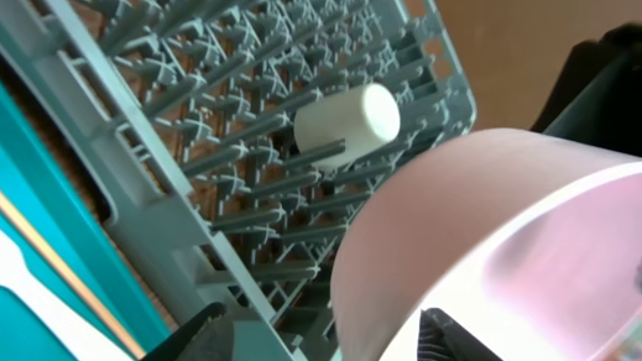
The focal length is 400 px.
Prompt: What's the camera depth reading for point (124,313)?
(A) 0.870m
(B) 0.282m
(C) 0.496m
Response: B

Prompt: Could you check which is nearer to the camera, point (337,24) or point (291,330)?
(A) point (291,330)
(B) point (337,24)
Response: A

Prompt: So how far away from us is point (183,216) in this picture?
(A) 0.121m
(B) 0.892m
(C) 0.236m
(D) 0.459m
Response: C

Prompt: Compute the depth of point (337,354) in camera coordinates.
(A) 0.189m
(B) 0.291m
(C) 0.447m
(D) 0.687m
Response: B

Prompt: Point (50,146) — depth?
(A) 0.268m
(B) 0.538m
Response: A

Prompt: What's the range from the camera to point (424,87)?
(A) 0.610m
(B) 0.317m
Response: A

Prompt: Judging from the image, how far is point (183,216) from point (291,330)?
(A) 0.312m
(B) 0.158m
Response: B

